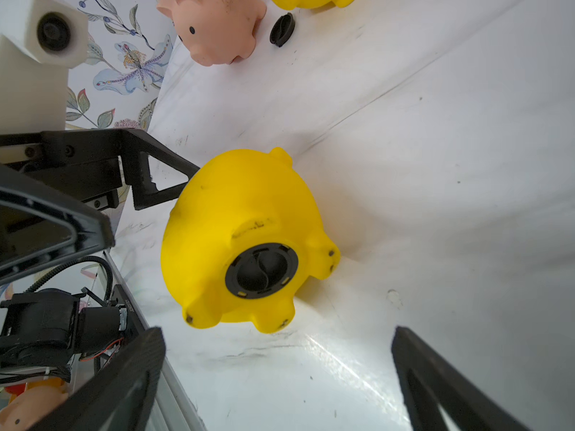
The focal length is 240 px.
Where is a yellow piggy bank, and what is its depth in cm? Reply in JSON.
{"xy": [246, 243], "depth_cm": 12.2}
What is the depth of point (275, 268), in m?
0.14
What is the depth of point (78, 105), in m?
0.59
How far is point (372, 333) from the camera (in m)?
0.15
